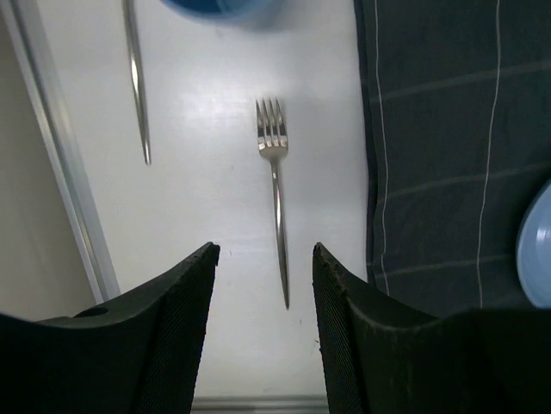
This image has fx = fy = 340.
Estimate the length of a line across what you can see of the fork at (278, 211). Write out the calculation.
True size ≈ 22.3 cm
Opposite edges: (268, 99), (287, 309)
Apparent size = √((287 - 268)² + (309 - 99)²) = 211 px
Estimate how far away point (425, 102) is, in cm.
28.5
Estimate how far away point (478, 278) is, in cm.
34.5
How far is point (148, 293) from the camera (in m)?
0.090
